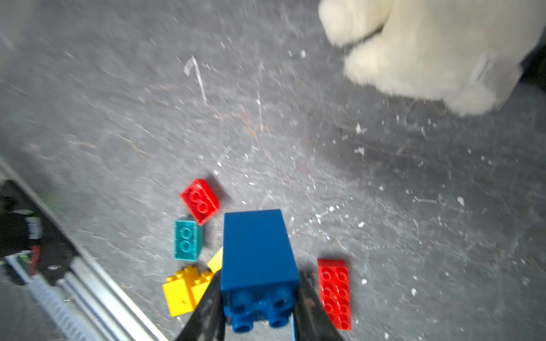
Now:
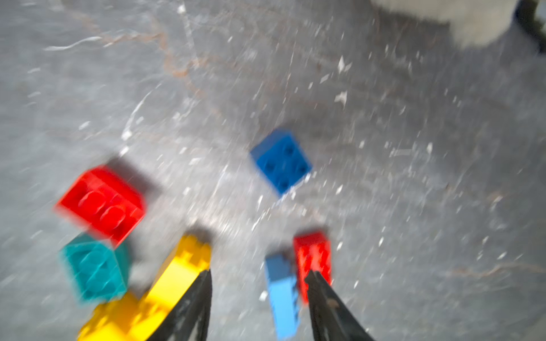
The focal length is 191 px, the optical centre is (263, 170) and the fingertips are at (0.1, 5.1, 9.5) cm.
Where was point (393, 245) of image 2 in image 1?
[431, 301]
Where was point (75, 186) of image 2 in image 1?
[189, 186]
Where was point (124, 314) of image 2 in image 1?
[190, 277]
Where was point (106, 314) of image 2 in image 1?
[181, 273]
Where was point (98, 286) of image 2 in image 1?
[183, 251]
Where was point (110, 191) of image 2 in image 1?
[204, 193]
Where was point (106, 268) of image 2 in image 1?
[189, 241]
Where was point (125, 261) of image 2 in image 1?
[200, 240]
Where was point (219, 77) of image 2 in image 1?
[273, 135]
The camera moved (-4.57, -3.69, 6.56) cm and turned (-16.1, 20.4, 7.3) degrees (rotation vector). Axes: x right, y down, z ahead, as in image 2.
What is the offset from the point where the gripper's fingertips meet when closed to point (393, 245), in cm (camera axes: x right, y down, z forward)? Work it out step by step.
In image 1: (431, 301)
Lens distortion: small
Without the rotation = (431, 301) rotated by (16.1, -20.4, -7.3) degrees = (333, 205)
Shift in x = 333 - 393 = -60 px
Pixels from centre = 333 - 263 = 70 px
Depth = (focal length * move right - pixels from centre * move ahead) / shift = (191 * (-4.57) - 70 * 6.56) / (-60) = (-872.87 - 459.2) / (-60) = -1332.07 / (-60) = 22.2 cm
Right of the camera: about 15.2 cm
Down from the camera: about 8.1 cm
From the fingertips = (right, down, depth) - fingertips = (15.2, 8.1, 22.2) - (0.1, 5.1, 9.5) = (15.1, 3.0, 12.7) cm
Is that point where the fingertips would close? no
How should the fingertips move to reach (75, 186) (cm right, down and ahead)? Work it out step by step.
In image 1: (189, 186)
Lens distortion: small
Without the rotation = (189, 186) rotated by (16.1, -20.4, -7.3) degrees = (92, 146)
Shift in y = 146 - 186 = -40 px
Pixels from centre = 146 - 170 = -24 px
Depth = (focal length * move down - pixels from centre * move ahead) / shift = (191 * (-3.69) - (-24) * 6.56) / (-40) = (-704.79 - (-157.44)) / (-40) = -547.35 / (-40) = 13.7 cm
Right of the camera = (x - centre x) * depth / focal length = (75 - 263) * 13.7 / 191 = -13.5 cm
Down from the camera = (y - centre y) * depth / focal length = (186 - 170) * 13.7 / 191 = 1.1 cm
From the fingertips = (right, down, depth) - fingertips = (-13.5, 1.1, 13.7) - (0.1, 5.1, 9.5) = (-13.6, -4.0, 4.2) cm
Is that point where the fingertips would close? no
